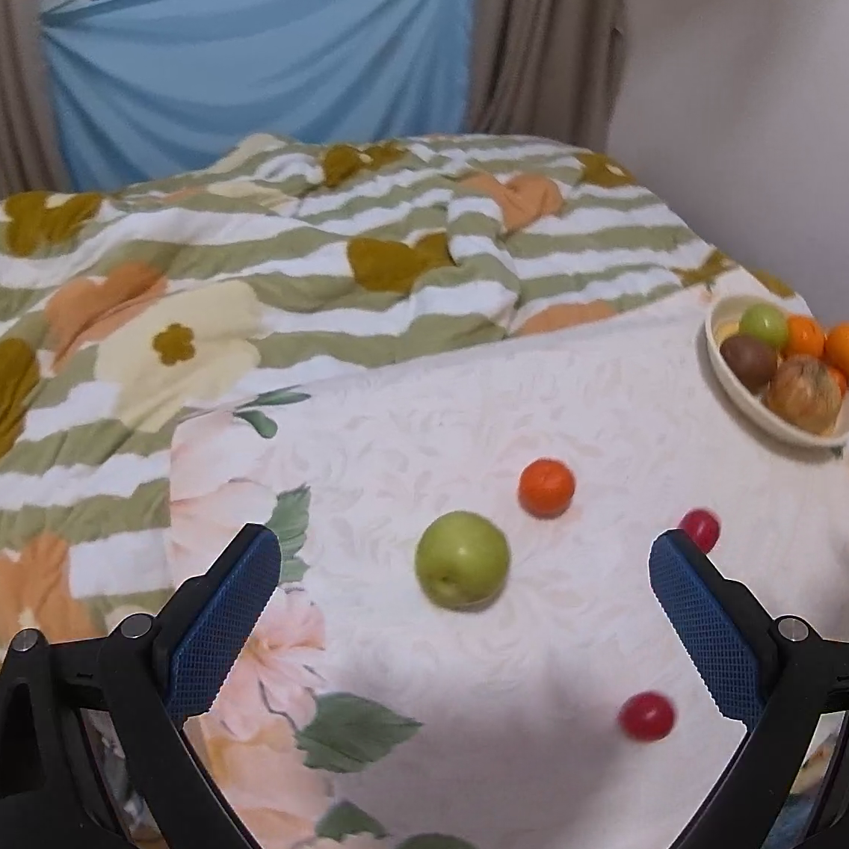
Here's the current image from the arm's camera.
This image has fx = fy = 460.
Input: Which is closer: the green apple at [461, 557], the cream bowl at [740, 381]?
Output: The green apple.
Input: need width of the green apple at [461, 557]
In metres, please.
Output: Approximately 0.05 metres.
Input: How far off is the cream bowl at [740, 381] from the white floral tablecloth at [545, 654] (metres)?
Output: Approximately 0.28 metres.
